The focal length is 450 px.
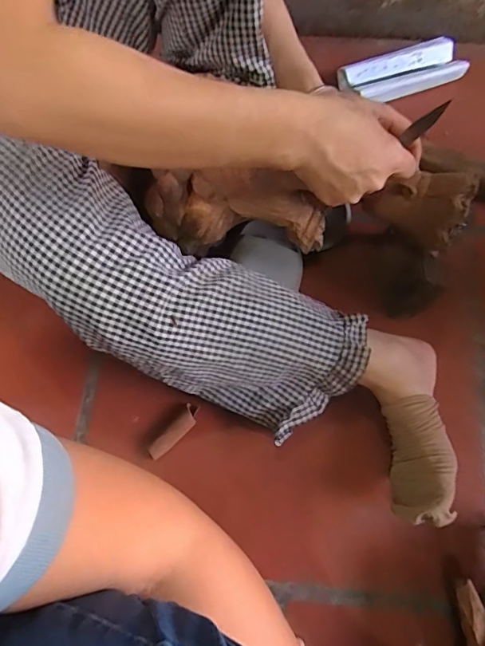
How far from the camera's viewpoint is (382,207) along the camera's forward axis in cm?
48.6

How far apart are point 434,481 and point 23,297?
558 mm

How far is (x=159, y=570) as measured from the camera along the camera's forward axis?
0.783ft

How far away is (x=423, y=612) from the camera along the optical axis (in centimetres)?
50.0

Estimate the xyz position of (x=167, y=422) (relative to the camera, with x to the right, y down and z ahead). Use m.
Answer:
(-0.094, 0.123, 0.559)

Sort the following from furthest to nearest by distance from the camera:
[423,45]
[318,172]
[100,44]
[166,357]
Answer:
[423,45], [166,357], [318,172], [100,44]

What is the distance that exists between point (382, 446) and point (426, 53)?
25.89 inches

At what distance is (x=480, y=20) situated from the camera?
795 millimetres

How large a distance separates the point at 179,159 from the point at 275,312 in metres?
0.20

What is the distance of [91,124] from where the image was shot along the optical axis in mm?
302

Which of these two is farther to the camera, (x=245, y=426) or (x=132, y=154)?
(x=245, y=426)

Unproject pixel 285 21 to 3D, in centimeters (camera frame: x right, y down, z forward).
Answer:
(4.9, -35.0, 52.1)

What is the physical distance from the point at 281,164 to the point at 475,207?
469mm

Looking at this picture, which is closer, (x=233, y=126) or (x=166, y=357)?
(x=233, y=126)

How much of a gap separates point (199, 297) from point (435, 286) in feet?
0.92

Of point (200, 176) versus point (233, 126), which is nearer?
point (233, 126)

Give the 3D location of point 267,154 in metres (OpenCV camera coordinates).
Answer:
(0.019, -0.129, 0.343)

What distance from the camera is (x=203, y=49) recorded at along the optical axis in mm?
519

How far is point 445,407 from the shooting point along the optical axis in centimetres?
58.2

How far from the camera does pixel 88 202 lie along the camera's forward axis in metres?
0.43

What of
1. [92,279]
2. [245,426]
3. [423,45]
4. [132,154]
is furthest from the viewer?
[423,45]

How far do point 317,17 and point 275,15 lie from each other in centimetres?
35.6

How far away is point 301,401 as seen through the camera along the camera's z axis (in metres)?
0.53
